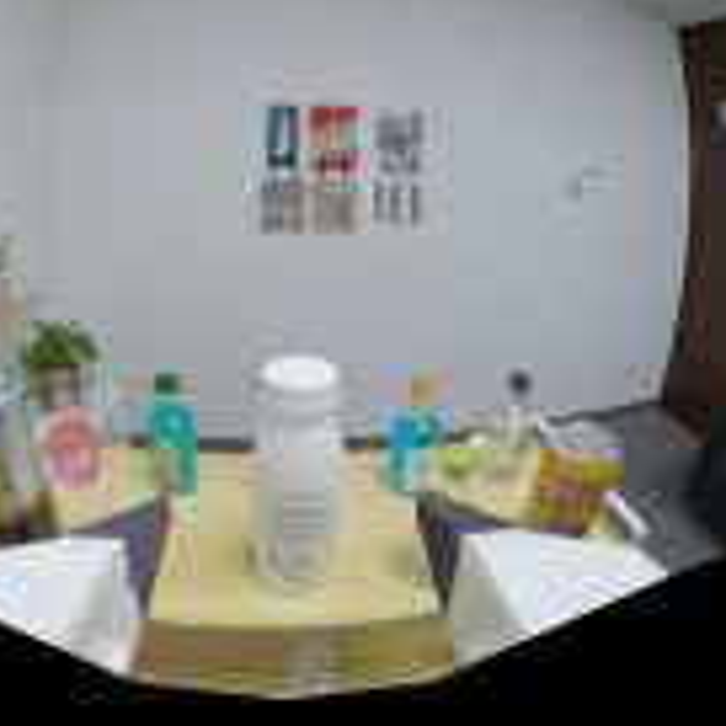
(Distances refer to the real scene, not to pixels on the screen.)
d(the spot at pixel (317, 226), the spot at pixel (61, 595)) = 7 feet
d(the spot at pixel (397, 632), the spot at pixel (477, 146)) = 7 feet
d(the spot at pixel (328, 88), the spot at pixel (146, 360)) = 5 feet
